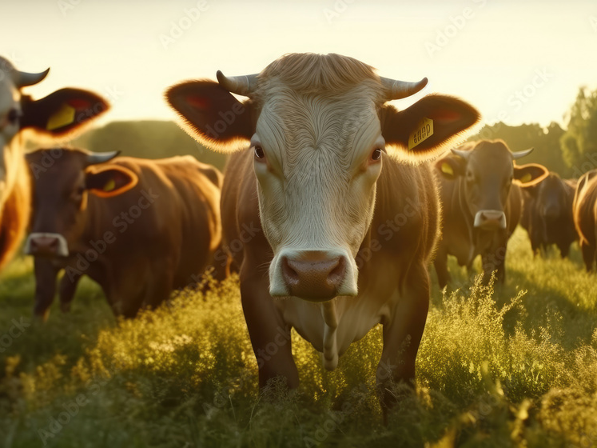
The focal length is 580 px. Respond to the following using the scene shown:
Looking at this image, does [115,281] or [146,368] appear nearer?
[146,368]

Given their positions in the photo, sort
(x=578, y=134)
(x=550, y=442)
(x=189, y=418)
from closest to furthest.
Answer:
1. (x=550, y=442)
2. (x=189, y=418)
3. (x=578, y=134)

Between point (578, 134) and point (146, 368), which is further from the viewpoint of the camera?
point (578, 134)

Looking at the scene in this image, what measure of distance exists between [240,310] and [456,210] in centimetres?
521

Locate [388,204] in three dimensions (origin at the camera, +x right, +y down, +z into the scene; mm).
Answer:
(551, -120, 3526)

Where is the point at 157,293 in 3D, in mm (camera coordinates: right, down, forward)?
(-1776, 872, 7223)

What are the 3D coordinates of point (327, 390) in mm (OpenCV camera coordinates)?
(189, 1092, 3794)

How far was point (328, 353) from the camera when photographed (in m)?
3.46

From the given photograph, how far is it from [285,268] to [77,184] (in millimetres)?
4602

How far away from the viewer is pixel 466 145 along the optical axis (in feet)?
33.3

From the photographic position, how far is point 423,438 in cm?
274

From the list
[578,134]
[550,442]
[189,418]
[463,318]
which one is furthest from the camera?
[578,134]

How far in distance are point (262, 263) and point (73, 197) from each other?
3823mm

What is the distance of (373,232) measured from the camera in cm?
348

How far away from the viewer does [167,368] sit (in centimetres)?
429

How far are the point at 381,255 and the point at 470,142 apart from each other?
7466 millimetres

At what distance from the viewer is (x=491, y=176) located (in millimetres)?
8717

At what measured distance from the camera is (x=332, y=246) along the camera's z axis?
8.57 feet

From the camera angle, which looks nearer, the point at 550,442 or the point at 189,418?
the point at 550,442

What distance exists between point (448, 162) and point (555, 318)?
3.47m

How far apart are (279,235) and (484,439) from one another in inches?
51.9

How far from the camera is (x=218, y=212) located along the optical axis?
891 cm

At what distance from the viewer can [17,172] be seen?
148 inches
